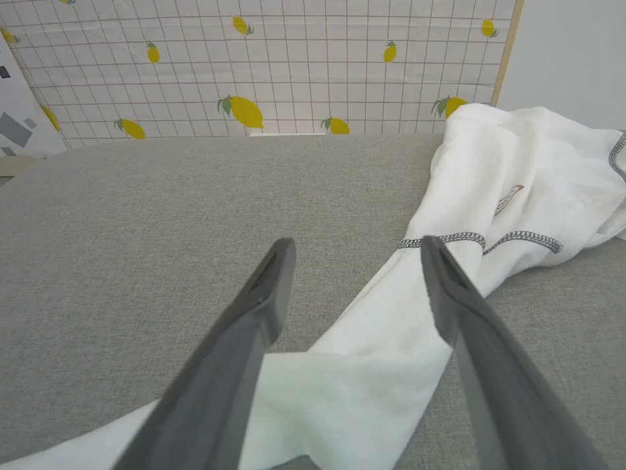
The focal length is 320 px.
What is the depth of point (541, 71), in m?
0.992
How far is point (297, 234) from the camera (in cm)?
25.3
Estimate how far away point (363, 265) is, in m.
0.228
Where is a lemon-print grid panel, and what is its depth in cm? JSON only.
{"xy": [243, 65], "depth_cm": 81.7}
